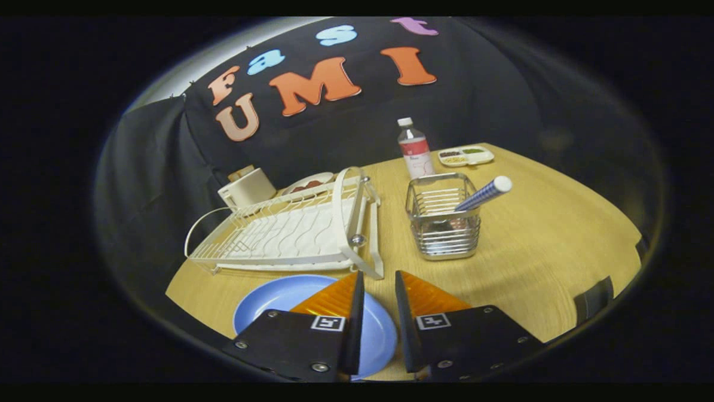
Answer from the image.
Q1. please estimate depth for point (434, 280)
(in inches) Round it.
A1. About 7 in

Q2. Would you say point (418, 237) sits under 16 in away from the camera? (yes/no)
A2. Yes

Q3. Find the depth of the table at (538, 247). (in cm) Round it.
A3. About 14 cm

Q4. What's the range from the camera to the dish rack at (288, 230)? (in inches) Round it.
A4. About 16 in

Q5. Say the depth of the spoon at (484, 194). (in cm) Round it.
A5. About 10 cm

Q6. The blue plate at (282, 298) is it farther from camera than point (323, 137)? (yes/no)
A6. No

